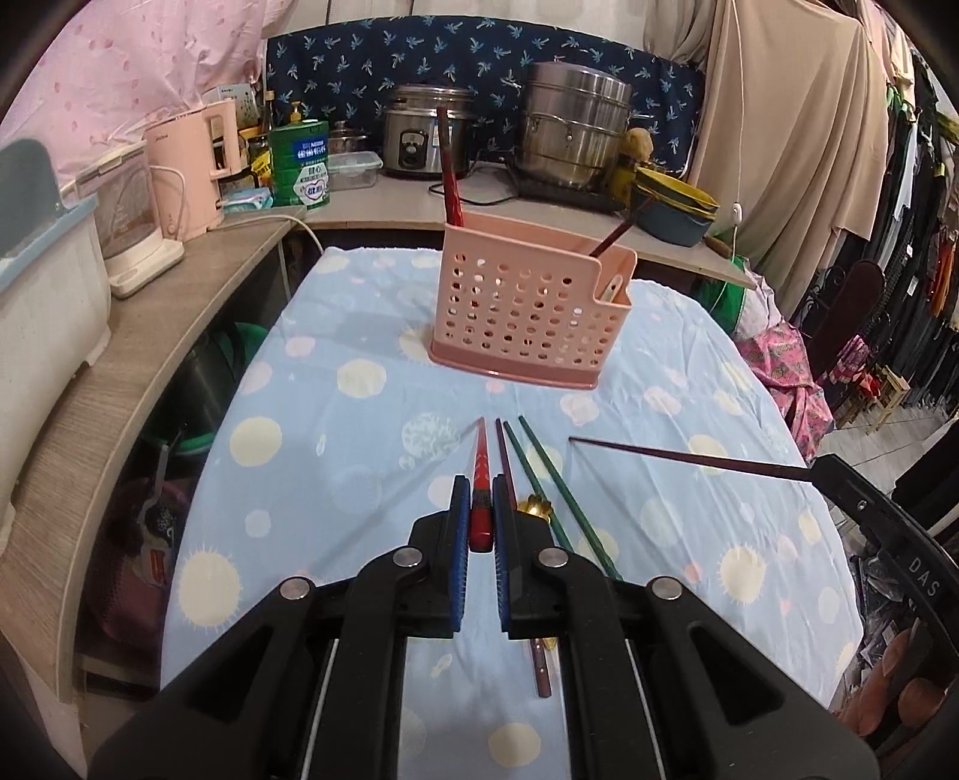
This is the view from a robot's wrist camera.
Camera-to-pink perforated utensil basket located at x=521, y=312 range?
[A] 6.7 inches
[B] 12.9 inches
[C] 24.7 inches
B

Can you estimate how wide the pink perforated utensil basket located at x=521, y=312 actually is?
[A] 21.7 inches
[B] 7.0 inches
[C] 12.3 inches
B

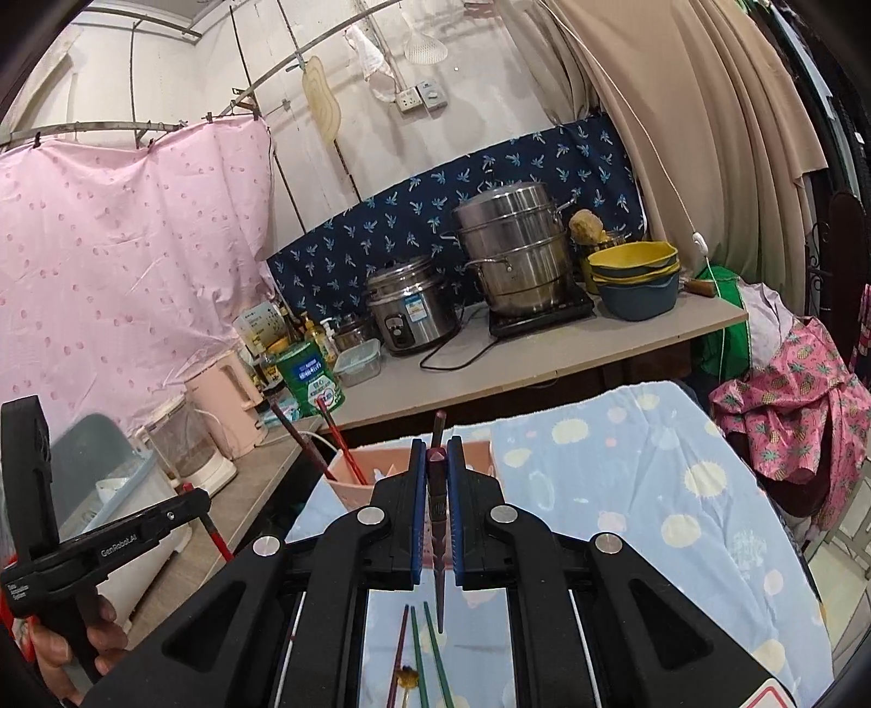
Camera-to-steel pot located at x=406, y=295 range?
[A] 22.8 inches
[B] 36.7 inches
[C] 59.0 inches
B

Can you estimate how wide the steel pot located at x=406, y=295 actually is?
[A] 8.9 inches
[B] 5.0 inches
A

